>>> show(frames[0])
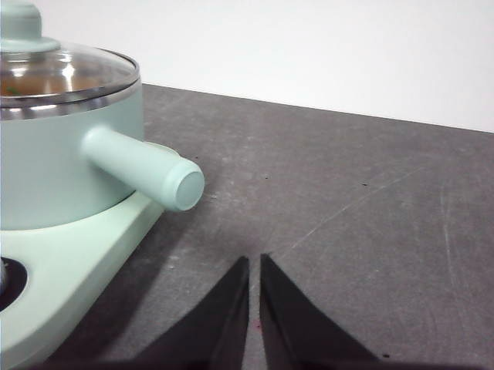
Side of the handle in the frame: left.
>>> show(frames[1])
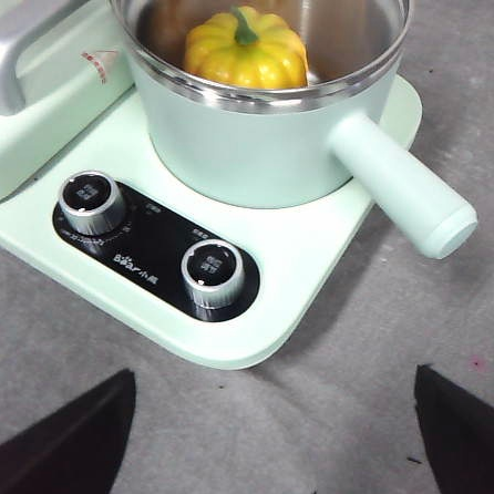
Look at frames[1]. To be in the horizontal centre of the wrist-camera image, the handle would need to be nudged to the left.
